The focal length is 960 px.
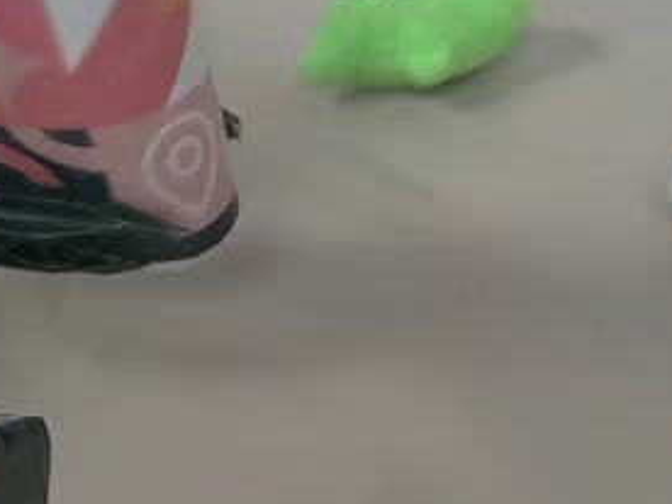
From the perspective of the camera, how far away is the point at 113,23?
0.25 metres

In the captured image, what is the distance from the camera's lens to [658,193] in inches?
14.95

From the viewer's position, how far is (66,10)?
9.48 inches

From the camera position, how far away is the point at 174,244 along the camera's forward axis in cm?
28.7

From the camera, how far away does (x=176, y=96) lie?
26.8 cm

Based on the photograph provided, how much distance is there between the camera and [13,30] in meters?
0.24

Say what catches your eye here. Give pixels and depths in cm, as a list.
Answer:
- green plush [422,20]: 45.0 cm

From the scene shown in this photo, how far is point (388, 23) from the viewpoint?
0.45 metres
